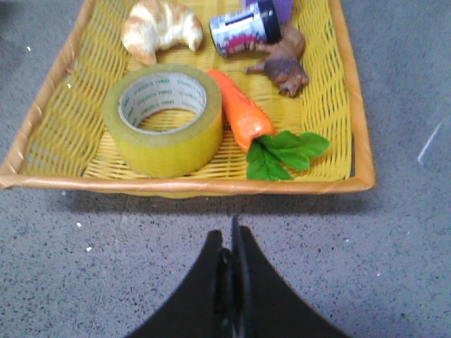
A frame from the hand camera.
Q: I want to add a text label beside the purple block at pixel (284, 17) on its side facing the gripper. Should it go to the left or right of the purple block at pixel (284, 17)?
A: left
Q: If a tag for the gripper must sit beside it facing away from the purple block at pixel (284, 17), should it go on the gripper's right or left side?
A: left
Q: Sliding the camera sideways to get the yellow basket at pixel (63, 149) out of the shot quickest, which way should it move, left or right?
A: right
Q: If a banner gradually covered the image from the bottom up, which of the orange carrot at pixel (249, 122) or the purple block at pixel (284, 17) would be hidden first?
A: the orange carrot
